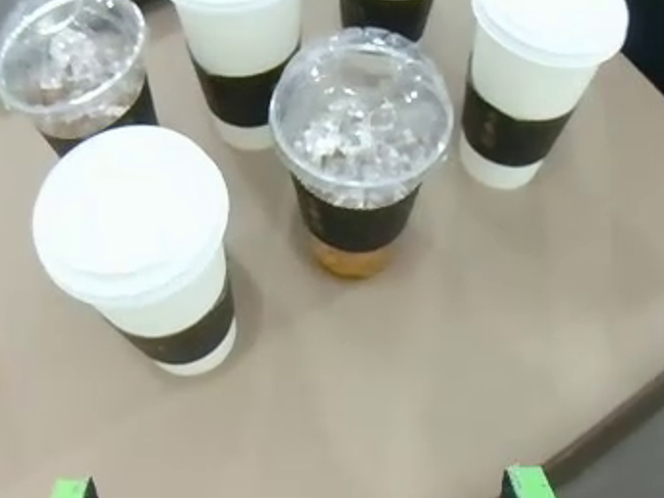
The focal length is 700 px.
[request] Which of the iced cup @ (361, 112) or the white paper cup @ (134, 207) would come nearer the other if slid rightward in the camera's view?
[reply] the white paper cup
[request] If the iced cup @ (361, 112) stays put and the white paper cup @ (134, 207) is nudged sideways toward it, is the white paper cup @ (134, 207) nudged left or right?
[reply] right
